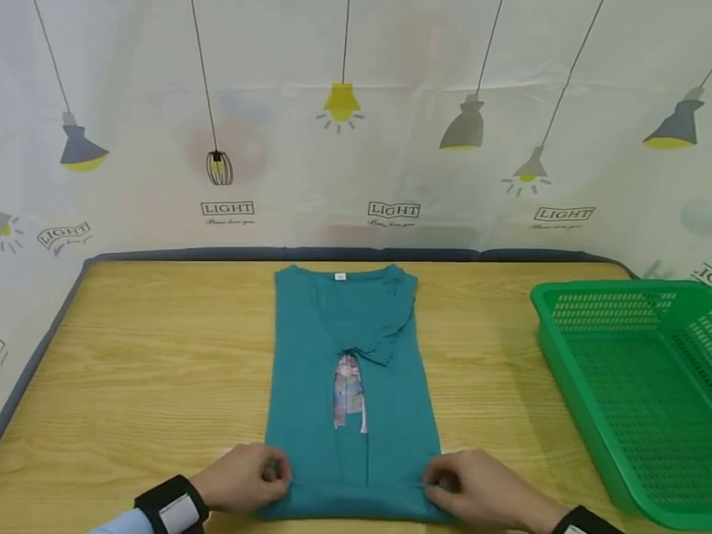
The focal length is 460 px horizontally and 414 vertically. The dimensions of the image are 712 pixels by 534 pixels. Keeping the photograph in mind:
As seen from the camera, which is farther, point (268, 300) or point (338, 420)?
point (268, 300)

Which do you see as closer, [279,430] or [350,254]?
[279,430]

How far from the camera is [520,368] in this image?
28.65 inches

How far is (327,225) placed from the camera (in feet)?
2.753

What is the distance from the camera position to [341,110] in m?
0.668

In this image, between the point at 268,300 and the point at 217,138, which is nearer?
the point at 217,138

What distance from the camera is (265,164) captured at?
2.376 feet

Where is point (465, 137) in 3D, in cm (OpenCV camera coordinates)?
(15.9, -21.4, 70.8)

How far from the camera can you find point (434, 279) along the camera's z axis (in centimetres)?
85.0

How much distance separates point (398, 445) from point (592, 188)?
1.776 feet

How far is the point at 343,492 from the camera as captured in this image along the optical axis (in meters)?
0.560

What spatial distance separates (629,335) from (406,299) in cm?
33.3

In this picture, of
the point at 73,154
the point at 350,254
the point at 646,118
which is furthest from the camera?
the point at 350,254

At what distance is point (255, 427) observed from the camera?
2.030 ft

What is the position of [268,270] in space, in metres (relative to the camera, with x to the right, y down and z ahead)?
(-0.165, 0.006, 0.842)

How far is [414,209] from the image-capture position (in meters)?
0.816

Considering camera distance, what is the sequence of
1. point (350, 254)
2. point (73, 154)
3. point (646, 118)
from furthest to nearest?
point (350, 254), point (646, 118), point (73, 154)

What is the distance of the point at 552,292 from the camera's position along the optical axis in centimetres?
70.7

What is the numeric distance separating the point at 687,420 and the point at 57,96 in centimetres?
96.6

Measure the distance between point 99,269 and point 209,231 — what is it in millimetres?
229

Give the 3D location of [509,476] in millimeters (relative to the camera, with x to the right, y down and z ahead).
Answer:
(155, 240, 500)

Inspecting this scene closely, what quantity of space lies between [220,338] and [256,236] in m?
0.230

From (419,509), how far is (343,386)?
0.193 m
